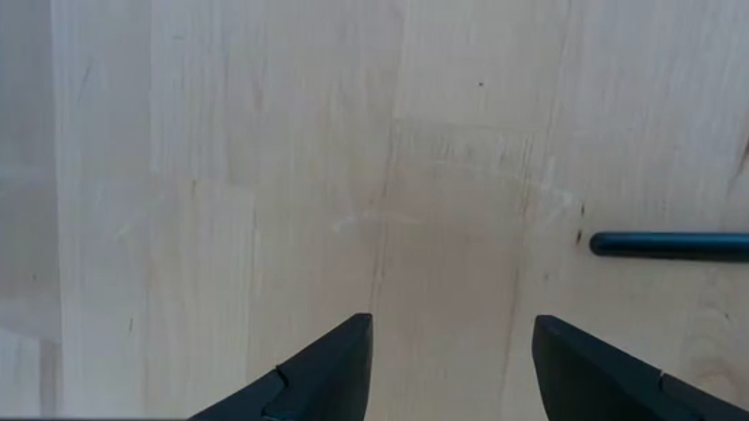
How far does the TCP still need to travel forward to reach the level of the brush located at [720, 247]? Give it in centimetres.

1.5 cm

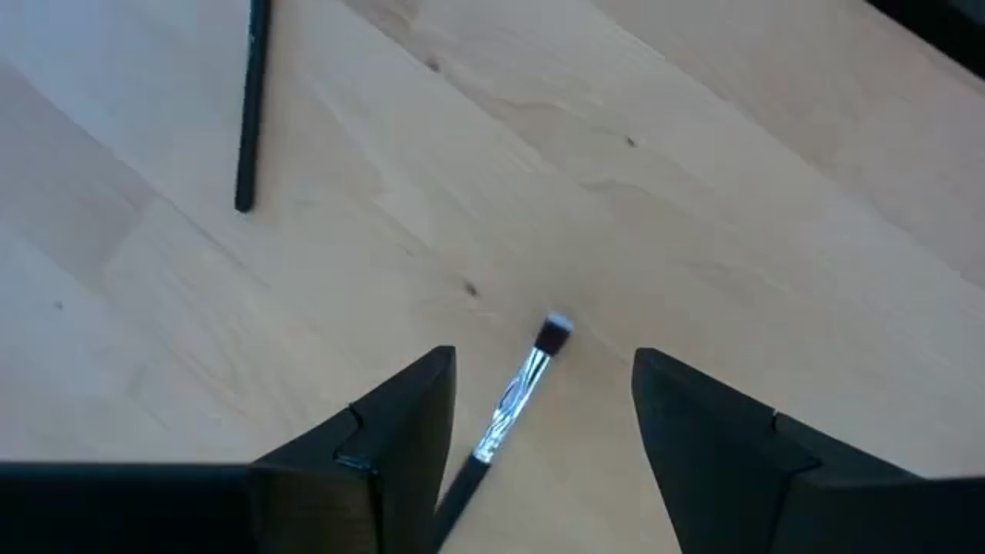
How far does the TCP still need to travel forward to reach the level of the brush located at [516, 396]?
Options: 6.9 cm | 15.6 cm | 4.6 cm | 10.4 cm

4.6 cm

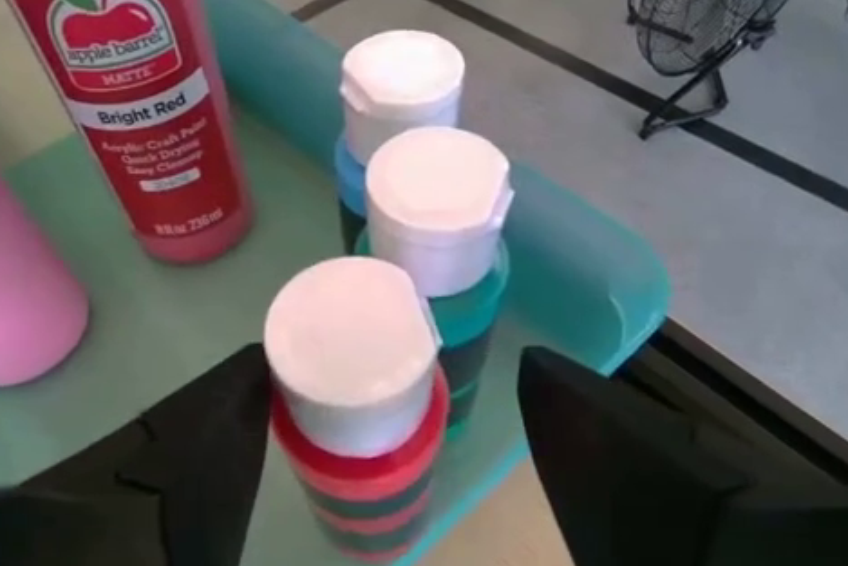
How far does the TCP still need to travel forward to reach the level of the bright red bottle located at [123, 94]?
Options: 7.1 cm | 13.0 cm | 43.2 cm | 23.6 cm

7.1 cm

